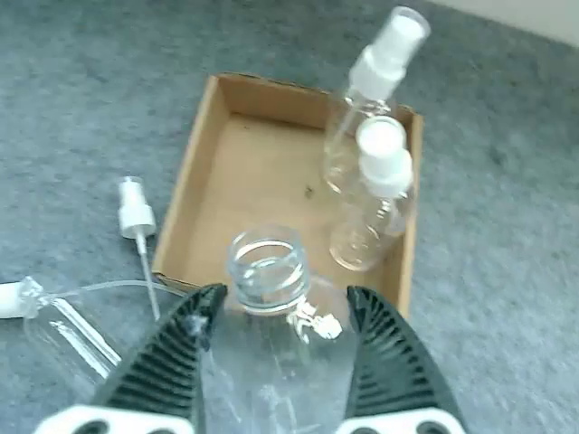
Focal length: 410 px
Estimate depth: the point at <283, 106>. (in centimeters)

~31.0 cm

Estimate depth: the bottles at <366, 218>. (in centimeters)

~22.2 cm

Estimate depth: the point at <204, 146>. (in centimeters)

~28.9 cm

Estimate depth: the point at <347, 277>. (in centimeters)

~28.5 cm

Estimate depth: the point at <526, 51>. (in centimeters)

~36.6 cm

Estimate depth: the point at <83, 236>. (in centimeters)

~29.0 cm

